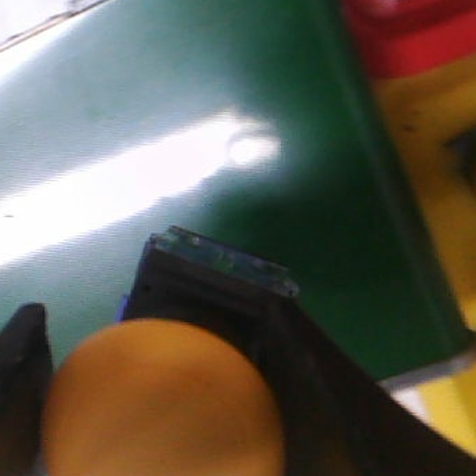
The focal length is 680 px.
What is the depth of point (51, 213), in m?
0.230
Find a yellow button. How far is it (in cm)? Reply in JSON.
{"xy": [162, 421], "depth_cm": 9.4}
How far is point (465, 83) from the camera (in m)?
0.263
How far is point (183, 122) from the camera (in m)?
0.218
